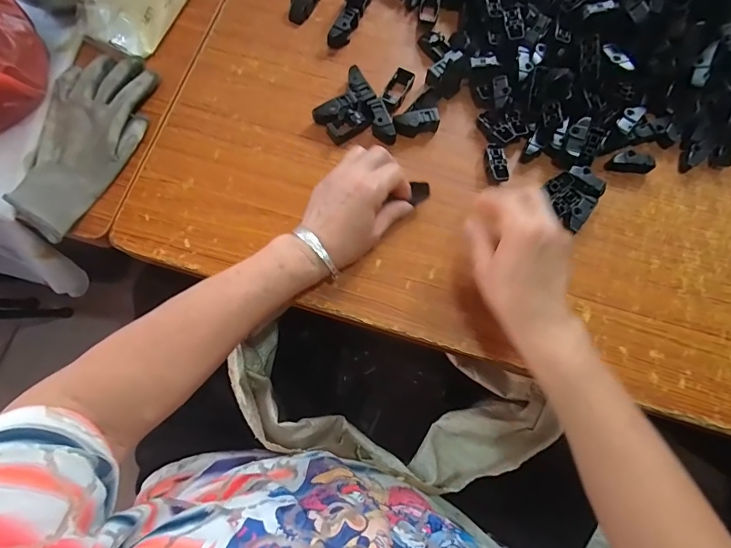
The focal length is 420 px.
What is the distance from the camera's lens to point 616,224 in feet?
1.483

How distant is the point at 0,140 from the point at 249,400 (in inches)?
15.65

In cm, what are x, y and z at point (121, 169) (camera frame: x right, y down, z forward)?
(-26.4, -11.3, 45.3)

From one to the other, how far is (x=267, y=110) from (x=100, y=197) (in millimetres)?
203

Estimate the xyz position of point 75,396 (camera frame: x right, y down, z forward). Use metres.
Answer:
(-0.196, 0.083, 0.283)

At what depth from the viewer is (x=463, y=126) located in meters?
0.483

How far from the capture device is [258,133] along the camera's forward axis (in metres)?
0.474

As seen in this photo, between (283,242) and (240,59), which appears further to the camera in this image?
(240,59)

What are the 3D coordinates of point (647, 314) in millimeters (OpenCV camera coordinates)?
(285, 41, 425)

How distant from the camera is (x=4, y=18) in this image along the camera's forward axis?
433 mm

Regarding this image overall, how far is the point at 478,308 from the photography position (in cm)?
42.0

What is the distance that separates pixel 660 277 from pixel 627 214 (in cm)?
7.4

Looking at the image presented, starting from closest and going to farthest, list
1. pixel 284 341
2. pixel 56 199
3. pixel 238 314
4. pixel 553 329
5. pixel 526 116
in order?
pixel 553 329 < pixel 238 314 < pixel 56 199 < pixel 526 116 < pixel 284 341

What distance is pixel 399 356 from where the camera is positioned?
54.9 centimetres

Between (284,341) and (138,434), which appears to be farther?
(284,341)

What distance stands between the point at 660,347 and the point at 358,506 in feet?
1.101

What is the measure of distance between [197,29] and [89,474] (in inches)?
19.69

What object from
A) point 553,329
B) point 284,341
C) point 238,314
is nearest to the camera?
point 553,329

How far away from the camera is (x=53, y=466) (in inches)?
9.46

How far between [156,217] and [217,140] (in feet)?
0.357

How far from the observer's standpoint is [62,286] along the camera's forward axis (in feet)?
1.728

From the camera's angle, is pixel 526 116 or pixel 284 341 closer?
pixel 526 116

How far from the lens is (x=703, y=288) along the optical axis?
0.434m
